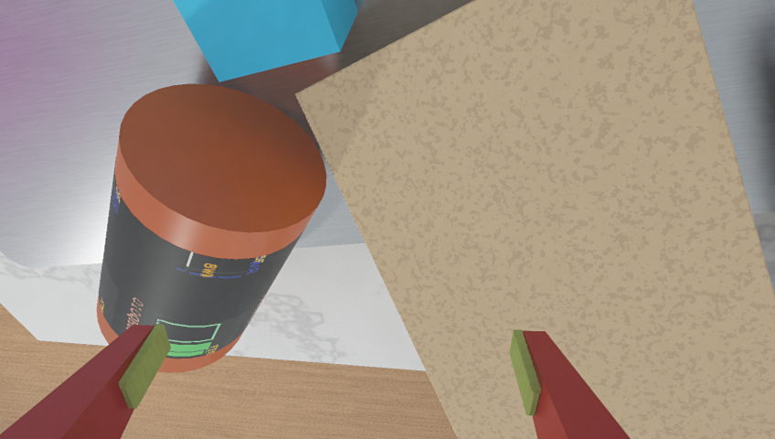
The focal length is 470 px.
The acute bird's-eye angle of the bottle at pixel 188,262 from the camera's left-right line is 62°.
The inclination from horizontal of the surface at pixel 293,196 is 90°.
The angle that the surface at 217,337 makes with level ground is 42°.
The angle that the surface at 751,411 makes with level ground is 24°.
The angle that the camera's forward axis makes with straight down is 44°.
